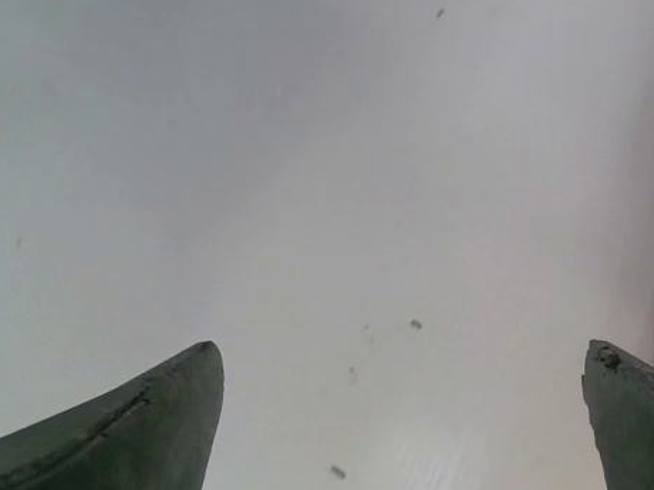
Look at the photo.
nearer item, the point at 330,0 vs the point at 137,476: The point at 137,476.
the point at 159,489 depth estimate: 113mm.
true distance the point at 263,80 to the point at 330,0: 45mm.
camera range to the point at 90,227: 221mm.
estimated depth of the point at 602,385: 125mm.
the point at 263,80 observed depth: 243mm.
